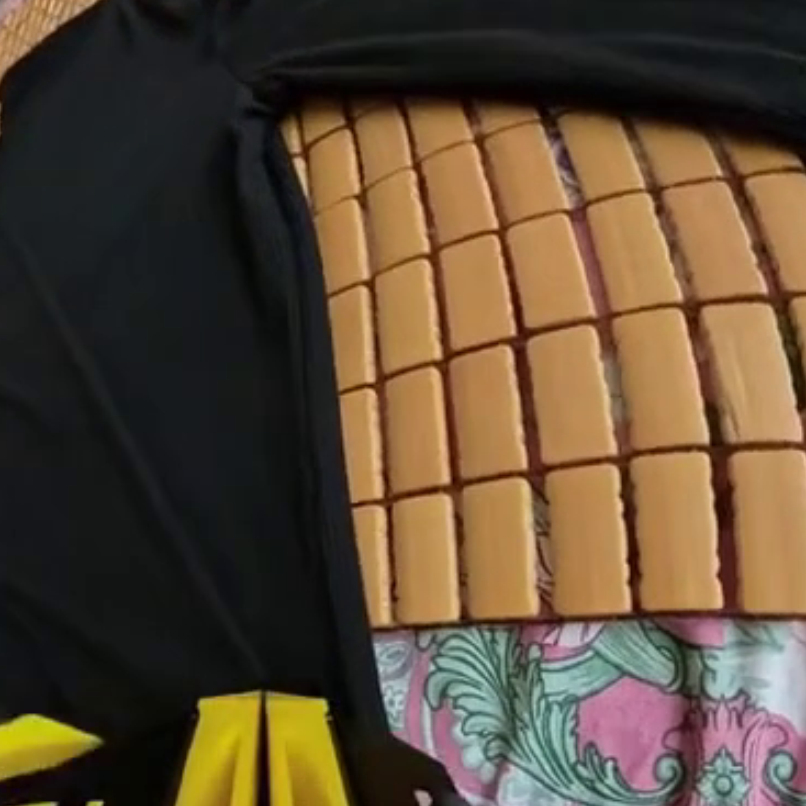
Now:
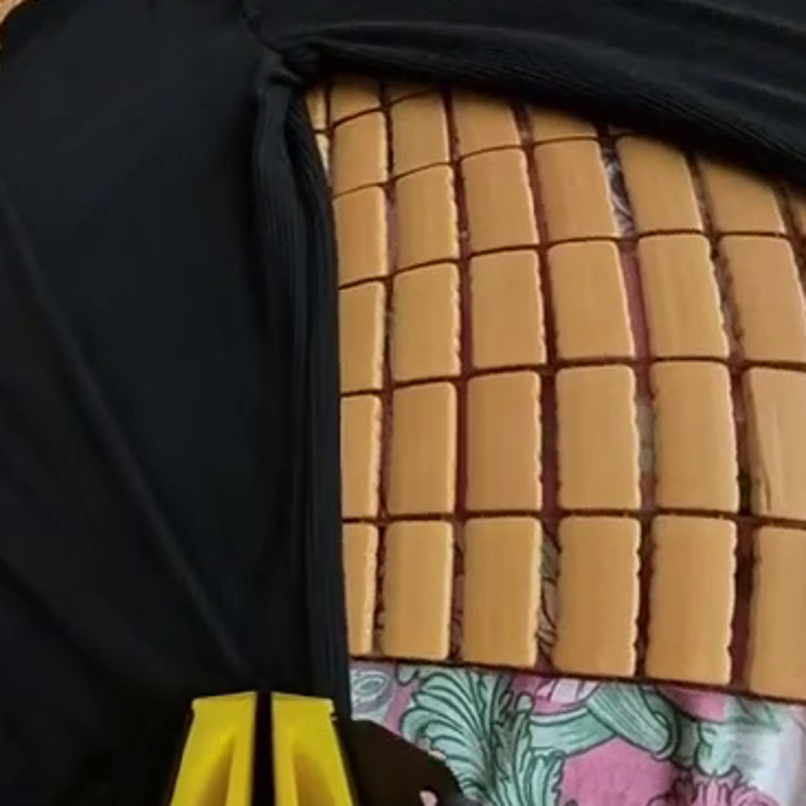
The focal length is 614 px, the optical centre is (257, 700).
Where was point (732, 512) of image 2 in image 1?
[704, 444]
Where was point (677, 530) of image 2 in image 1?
[653, 468]
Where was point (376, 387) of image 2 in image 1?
[370, 381]
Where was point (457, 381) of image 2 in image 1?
[440, 363]
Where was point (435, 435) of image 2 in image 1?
[426, 416]
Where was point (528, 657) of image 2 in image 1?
[531, 608]
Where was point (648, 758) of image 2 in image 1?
[658, 692]
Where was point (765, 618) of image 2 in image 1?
[749, 540]
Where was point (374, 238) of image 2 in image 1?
[354, 246]
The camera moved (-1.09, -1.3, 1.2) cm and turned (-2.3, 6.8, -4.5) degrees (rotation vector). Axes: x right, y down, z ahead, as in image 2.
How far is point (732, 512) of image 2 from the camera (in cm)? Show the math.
Same point in image 1: (704, 444)
Lens distortion: too large to triangulate
Depth ≈ 10.1 cm
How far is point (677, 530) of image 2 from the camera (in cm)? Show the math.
Same point in image 1: (653, 468)
Lens distortion: too large to triangulate
Depth ≈ 10.8 cm
